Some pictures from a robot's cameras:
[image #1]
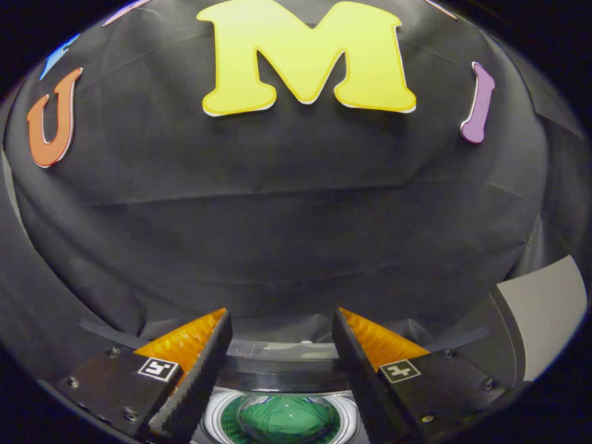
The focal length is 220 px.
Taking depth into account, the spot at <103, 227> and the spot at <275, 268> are 44.0 centimetres apart.
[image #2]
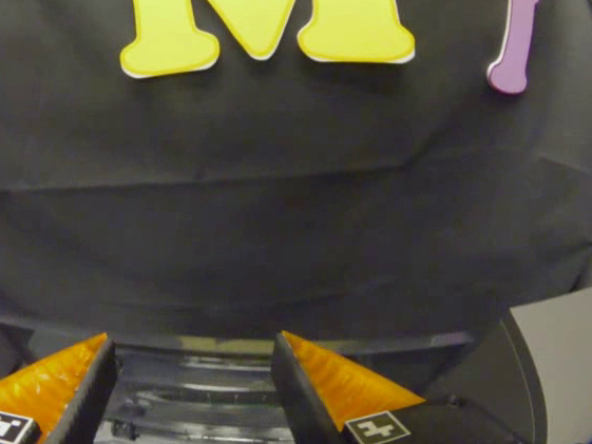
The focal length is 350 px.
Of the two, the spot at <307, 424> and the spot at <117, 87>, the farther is the spot at <117, 87>.
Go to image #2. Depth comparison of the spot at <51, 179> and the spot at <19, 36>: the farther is the spot at <51, 179>.
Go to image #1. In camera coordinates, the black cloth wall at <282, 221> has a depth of 42.3 centimetres.
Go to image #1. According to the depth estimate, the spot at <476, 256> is 51.0 centimetres from the camera.
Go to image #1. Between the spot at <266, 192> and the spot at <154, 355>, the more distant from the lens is the spot at <266, 192>.
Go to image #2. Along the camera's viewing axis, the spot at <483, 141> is 52.6 centimetres out.
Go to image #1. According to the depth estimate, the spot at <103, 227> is 37.5 centimetres from the camera.
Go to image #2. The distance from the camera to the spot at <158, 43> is 32.8 centimetres.
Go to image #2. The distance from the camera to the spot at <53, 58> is 30.7 centimetres.
